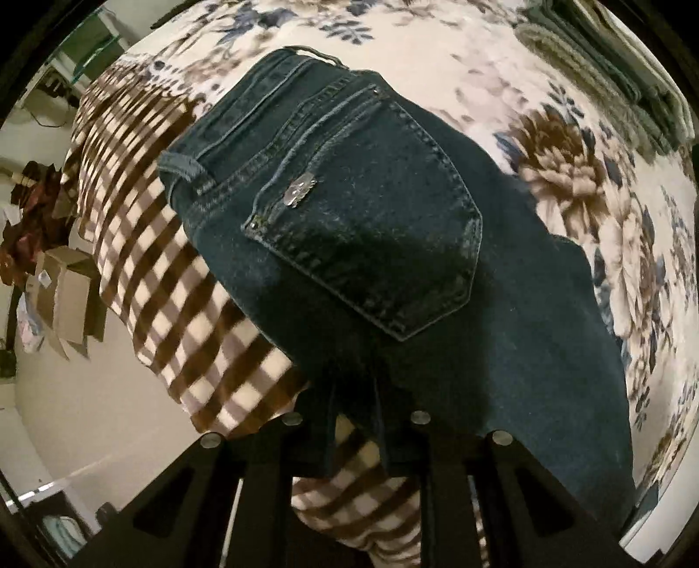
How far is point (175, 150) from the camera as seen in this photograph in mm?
121

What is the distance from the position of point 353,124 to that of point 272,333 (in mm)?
121

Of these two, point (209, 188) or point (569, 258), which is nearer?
point (209, 188)

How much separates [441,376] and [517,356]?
5.6 cm

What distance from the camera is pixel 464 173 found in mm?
136

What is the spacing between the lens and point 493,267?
0.463ft

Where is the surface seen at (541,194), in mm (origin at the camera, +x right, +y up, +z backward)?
(158, 83, -167)

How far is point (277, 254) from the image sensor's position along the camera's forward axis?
0.421ft

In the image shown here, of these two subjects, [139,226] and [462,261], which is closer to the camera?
[462,261]

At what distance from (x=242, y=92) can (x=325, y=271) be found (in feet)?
0.45

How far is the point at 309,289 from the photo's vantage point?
13.0cm

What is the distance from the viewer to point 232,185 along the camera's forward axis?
12.7cm

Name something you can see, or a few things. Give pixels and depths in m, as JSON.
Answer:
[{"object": "brown-and-cream checked blanket", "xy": [174, 280], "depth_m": 0.164}, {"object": "back pocket", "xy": [371, 245], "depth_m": 0.130}, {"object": "waistband", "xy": [271, 109], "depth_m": 0.129}, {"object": "pants", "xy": [393, 271], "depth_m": 0.132}, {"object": "floral bedspread", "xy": [502, 101], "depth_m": 0.173}]

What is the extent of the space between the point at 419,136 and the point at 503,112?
0.14 meters

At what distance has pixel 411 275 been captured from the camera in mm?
133

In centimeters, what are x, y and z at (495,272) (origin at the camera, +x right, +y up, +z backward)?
(8.6, 1.4, -14.1)

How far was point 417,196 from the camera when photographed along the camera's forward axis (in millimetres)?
131
